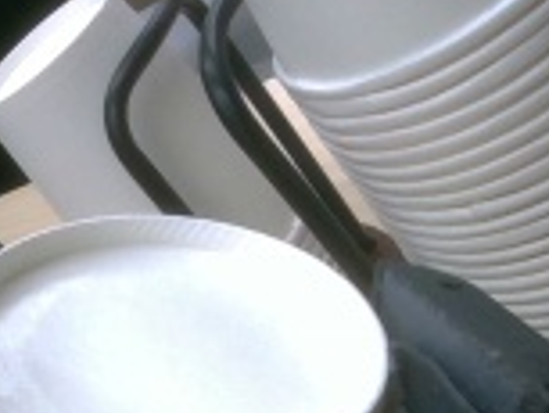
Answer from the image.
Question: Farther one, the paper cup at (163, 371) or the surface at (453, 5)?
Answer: the surface at (453, 5)

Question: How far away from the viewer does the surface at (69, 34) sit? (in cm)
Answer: approximately 21.0cm

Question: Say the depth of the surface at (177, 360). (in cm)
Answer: approximately 8.8cm

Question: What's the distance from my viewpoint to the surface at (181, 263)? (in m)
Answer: approximately 0.108m

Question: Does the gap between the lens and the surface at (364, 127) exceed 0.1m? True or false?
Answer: true

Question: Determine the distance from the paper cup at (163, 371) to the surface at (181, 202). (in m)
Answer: approximately 0.125m

